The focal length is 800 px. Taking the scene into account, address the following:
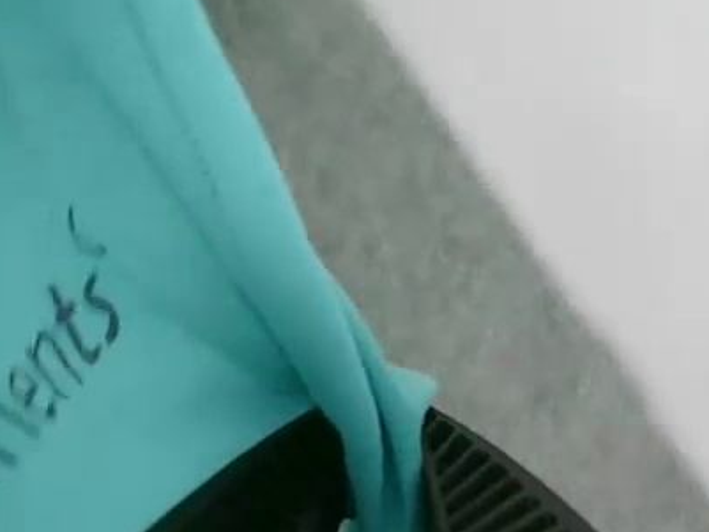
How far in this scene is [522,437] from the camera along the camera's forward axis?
0.307 meters

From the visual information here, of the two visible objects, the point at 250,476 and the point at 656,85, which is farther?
the point at 656,85

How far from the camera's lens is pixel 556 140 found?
33.4 centimetres

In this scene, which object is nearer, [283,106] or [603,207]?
[283,106]

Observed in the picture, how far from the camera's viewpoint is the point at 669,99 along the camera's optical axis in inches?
11.94

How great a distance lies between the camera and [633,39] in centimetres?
30.1

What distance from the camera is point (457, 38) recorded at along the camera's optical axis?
1.092 ft

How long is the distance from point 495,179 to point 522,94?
3.7cm

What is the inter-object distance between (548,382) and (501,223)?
0.070m

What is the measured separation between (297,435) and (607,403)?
255 mm

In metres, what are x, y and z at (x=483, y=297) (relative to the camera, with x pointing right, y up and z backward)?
(0.052, -0.013, -0.316)

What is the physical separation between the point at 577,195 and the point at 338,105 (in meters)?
0.114

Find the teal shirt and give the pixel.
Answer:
[68, 212]

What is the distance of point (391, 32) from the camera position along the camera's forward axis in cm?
32.8

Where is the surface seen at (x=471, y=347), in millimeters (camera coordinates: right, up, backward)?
(45, -31, -304)

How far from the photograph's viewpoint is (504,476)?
10.7 cm

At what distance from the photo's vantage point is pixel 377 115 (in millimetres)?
311
